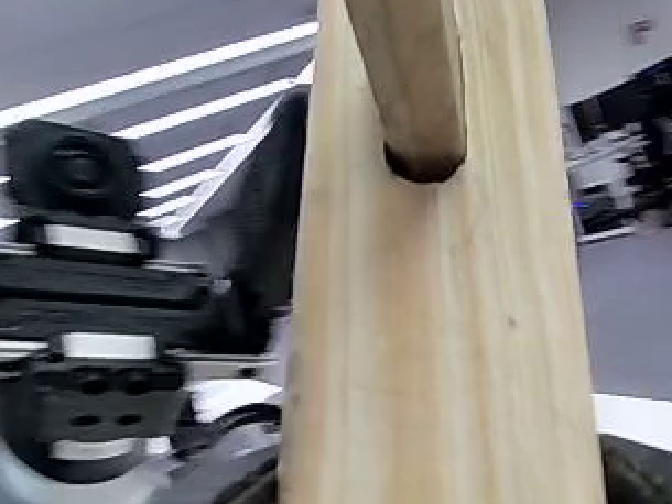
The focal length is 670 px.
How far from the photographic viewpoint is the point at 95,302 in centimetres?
23.6

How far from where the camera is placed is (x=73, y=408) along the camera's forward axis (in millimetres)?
230

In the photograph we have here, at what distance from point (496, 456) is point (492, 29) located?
0.066m

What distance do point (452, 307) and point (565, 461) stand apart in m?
0.024

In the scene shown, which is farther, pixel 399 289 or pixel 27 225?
pixel 27 225

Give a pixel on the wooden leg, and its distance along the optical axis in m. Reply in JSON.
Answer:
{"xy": [441, 463], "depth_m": 0.073}

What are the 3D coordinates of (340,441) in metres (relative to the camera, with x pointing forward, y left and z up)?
(0.078, 0.000, -0.022)

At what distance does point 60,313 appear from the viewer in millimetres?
231

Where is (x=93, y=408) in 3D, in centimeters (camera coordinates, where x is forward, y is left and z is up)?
(23.2, 7.8, -5.2)

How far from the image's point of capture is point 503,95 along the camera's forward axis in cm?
10.0

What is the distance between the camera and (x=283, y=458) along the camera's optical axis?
3.23 inches

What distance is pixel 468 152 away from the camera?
94mm

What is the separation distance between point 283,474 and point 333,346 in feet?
0.056

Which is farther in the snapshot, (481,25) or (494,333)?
(481,25)

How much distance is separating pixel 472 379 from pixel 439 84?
3.5cm

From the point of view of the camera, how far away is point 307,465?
79 mm

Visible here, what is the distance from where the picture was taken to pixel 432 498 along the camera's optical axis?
7.1 centimetres
